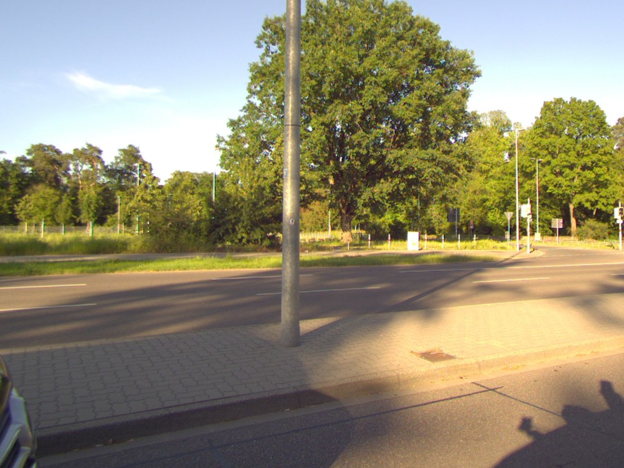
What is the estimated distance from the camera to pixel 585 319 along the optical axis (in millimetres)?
6932

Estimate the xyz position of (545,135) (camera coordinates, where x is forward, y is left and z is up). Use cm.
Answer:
(7415, -3490, 1412)

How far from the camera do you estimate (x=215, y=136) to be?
44.4 m

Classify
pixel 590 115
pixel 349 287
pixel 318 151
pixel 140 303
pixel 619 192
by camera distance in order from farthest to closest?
pixel 619 192, pixel 590 115, pixel 318 151, pixel 349 287, pixel 140 303

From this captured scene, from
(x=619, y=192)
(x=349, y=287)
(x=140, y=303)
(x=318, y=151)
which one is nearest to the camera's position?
(x=140, y=303)

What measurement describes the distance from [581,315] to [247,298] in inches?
214

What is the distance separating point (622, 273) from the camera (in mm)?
14732

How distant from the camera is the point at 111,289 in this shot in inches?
417

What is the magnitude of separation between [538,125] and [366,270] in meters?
70.4

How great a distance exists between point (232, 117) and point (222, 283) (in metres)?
35.6

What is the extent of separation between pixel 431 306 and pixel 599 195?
76071mm

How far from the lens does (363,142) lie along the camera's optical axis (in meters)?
36.2

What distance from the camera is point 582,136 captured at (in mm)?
70981

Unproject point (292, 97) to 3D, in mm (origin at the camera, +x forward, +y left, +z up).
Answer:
(5571, 207, 1430)

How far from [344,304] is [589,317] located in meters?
3.71

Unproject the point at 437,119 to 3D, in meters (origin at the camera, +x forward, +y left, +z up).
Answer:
(37.56, -9.34, 8.29)

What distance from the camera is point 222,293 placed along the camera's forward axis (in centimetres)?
1012

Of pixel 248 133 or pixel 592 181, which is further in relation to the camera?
pixel 592 181

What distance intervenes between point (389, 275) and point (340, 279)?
70.7 inches

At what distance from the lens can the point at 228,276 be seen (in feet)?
43.2

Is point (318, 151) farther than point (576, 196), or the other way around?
point (576, 196)

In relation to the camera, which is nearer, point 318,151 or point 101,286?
point 101,286

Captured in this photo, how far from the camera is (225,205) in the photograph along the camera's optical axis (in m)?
28.6
